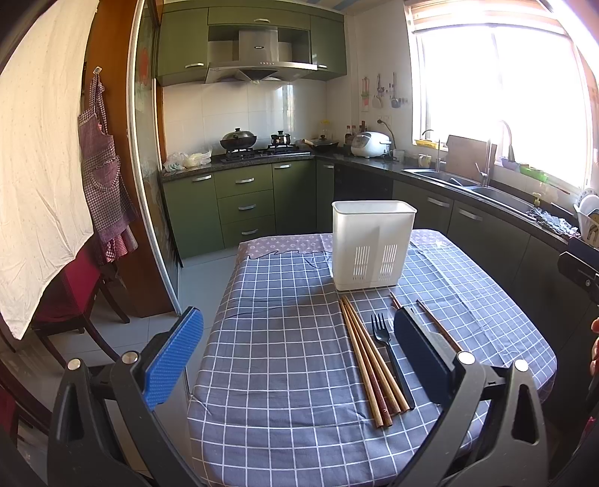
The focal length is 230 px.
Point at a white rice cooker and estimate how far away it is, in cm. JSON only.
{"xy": [367, 144], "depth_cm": 160.8}
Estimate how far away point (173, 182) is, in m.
1.485
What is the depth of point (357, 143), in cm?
167.2
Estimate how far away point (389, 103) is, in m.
1.589
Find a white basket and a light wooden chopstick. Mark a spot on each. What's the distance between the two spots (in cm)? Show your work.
White basket: pixel (371, 232), depth: about 36.8 cm
Light wooden chopstick: pixel (388, 383), depth: about 24.8 cm
Difference in the image plane: about 20.3 cm
Depth difference = 36.8 - 24.8 = 12.0 cm
Total distance = sqrt(difference in the image plane^2 + depth difference^2) = sqrt(20.3^2 + 12.0^2) = 23.6 cm
